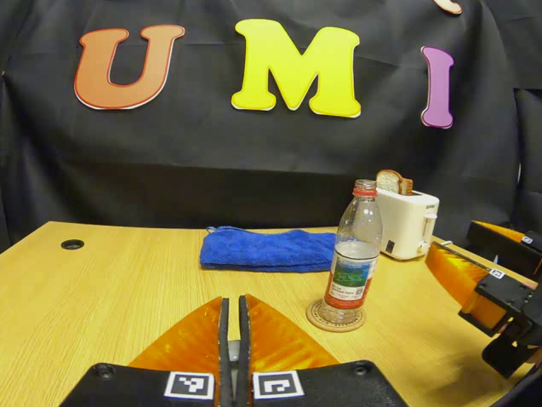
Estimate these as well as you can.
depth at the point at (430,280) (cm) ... 45
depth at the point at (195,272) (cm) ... 45
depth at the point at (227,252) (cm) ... 49
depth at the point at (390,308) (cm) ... 37
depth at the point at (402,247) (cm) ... 52
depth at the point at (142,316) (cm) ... 30
